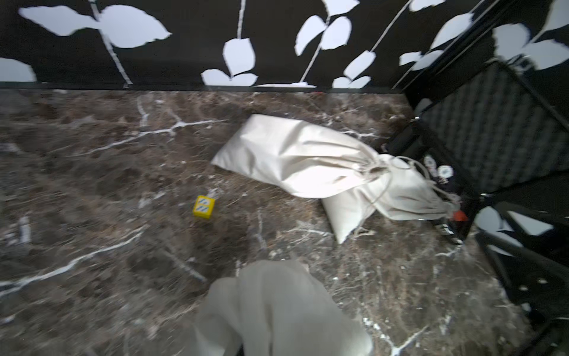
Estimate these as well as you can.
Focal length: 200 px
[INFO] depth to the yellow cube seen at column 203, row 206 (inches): 13.9
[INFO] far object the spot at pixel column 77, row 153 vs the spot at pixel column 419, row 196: spot at pixel column 419, row 196
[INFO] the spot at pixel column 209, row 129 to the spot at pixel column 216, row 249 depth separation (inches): 3.5
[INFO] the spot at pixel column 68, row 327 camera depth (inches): 10.6
